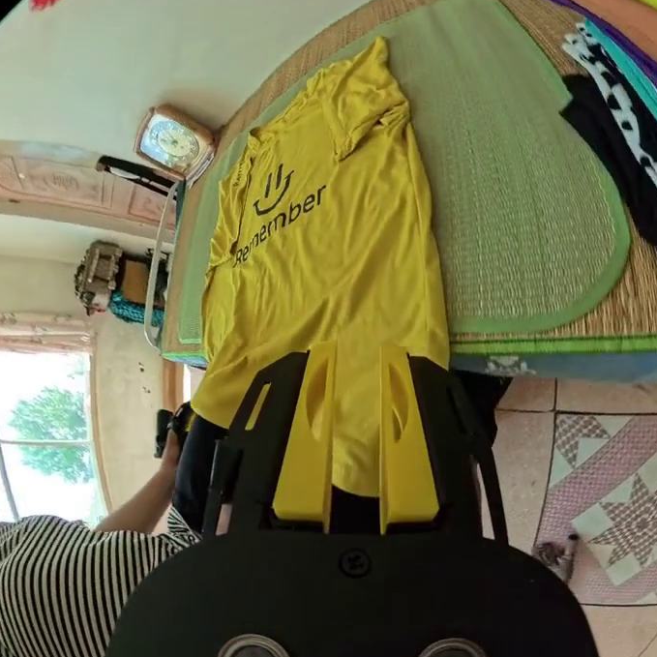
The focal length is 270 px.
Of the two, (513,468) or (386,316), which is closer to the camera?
(386,316)

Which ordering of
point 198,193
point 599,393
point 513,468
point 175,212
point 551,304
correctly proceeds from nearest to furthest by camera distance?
1. point 551,304
2. point 599,393
3. point 513,468
4. point 198,193
5. point 175,212

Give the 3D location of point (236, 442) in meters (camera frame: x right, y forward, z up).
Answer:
(-0.028, 0.074, -0.033)

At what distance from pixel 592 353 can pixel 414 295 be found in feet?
0.517

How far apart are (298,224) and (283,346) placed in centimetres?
18.0

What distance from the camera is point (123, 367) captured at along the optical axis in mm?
2372

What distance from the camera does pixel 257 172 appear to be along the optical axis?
0.554 metres

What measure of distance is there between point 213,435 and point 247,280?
26.5 cm

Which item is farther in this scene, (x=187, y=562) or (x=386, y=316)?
(x=386, y=316)

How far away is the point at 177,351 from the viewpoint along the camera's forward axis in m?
0.801

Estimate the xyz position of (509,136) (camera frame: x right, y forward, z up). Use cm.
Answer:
(16.8, 19.0, 19.3)

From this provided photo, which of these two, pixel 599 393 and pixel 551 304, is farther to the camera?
pixel 599 393

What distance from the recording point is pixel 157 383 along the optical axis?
8.488 feet

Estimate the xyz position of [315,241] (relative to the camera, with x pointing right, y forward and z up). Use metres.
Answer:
(-0.018, 0.352, 0.115)

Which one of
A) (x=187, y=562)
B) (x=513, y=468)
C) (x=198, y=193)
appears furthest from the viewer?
(x=198, y=193)

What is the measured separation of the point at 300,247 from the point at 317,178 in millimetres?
116

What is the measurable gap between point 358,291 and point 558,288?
0.625 ft

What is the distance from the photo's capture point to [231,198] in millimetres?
636

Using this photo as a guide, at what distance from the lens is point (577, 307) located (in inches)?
5.68

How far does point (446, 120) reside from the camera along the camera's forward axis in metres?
0.244

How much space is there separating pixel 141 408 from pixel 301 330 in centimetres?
301.0

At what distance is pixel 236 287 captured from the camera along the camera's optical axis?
0.496m

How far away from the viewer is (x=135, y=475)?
2306mm
